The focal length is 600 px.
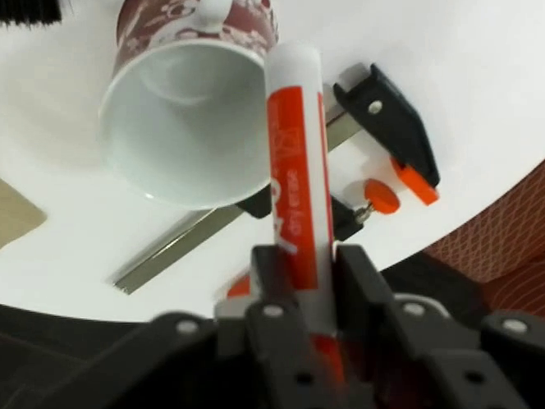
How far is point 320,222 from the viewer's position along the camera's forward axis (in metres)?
0.166

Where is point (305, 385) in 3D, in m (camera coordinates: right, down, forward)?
(0.005, 0.029, 0.096)

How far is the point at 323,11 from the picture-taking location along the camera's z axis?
0.342 meters

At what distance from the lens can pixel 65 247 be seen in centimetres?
44.2

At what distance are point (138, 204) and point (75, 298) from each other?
12.2 centimetres

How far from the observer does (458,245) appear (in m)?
1.023

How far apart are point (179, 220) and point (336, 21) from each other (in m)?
0.179

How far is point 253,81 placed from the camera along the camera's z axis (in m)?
0.339

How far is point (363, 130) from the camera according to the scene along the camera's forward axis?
1.330 feet

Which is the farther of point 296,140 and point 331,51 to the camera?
point 331,51

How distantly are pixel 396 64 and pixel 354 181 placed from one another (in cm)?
9.4

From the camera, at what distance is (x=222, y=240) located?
45.9cm

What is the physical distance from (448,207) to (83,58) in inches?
10.97

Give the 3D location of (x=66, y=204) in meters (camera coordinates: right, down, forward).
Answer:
(-0.146, 0.000, 0.413)

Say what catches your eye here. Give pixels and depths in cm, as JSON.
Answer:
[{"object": "red-and-white marker", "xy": [294, 167], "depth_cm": 16.8}]

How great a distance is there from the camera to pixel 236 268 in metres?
0.484

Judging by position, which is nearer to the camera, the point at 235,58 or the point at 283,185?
the point at 283,185

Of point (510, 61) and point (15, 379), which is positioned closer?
point (510, 61)
